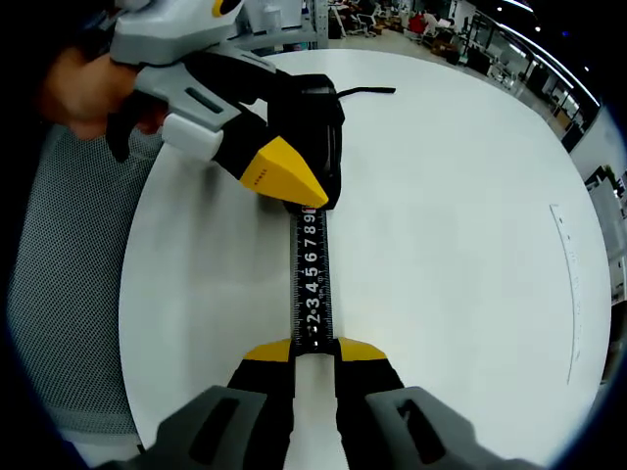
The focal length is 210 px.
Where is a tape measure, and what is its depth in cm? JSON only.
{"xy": [312, 317], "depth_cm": 11.5}
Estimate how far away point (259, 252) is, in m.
0.15
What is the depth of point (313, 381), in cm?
11.3
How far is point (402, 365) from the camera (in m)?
0.11
